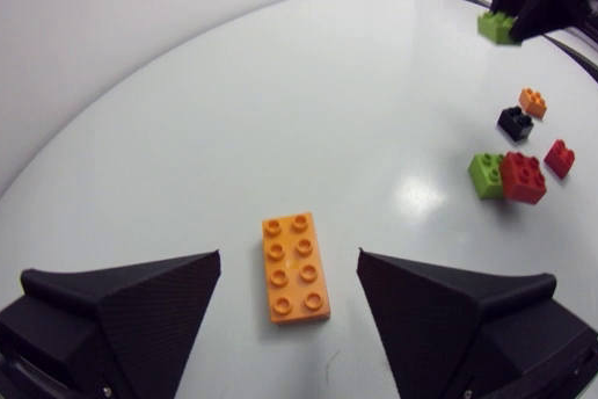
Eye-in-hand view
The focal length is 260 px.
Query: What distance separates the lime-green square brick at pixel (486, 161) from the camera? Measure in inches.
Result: 6 in.
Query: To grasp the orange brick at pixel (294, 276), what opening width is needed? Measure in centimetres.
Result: 3 cm.
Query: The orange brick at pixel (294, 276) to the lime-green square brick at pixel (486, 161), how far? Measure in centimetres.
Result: 16 cm.
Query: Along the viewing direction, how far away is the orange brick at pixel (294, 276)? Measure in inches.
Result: 5 in.
